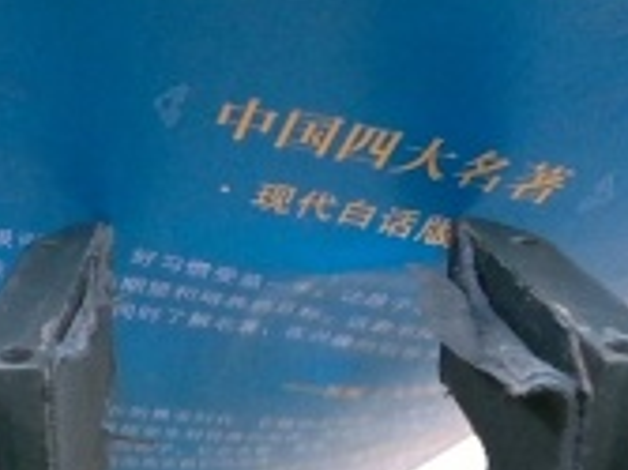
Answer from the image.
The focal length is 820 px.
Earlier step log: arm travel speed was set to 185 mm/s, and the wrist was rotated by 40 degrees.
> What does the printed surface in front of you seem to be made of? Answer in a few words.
Glossy paper or card
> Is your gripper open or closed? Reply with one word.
Open
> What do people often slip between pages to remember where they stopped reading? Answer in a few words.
A bookmark
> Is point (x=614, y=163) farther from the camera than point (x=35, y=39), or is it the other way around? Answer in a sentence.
Looking at point (x=614, y=163) and point (x=35, y=39), the one further back is point (x=614, y=163).
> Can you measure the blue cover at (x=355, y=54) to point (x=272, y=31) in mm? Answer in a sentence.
The distance separating the blue cover at (x=355, y=54) and point (x=272, y=31) is roughly 12mm.
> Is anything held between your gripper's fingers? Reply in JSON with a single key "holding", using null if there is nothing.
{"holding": null}
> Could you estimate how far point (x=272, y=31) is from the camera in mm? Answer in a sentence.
The scene depth at point (x=272, y=31) is 99mm.
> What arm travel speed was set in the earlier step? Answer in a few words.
185 mm/s
